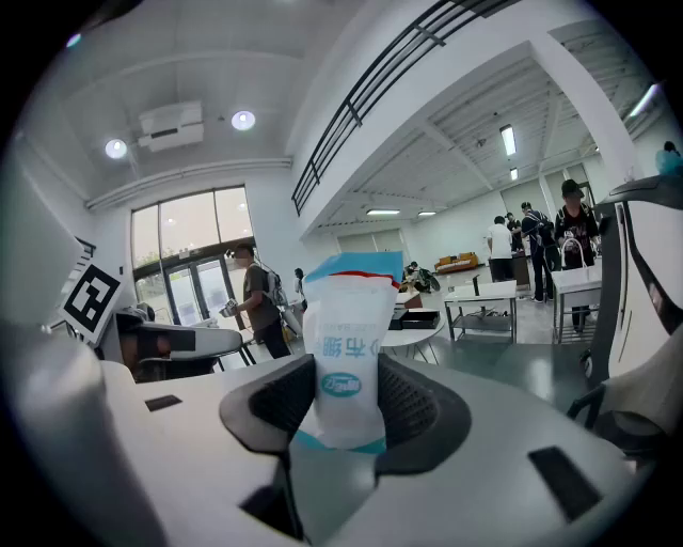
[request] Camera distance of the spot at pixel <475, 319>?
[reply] I'd estimate 157.9 centimetres.
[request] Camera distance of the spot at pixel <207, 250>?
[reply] I'd estimate 370.0 centimetres.
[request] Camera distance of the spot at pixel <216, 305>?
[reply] I'd estimate 376.3 centimetres.
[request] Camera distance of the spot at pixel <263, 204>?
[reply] I'd estimate 436.3 centimetres.
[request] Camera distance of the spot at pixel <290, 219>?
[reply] I'd estimate 473.7 centimetres.
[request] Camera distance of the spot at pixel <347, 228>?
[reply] I'd estimate 575.4 centimetres.
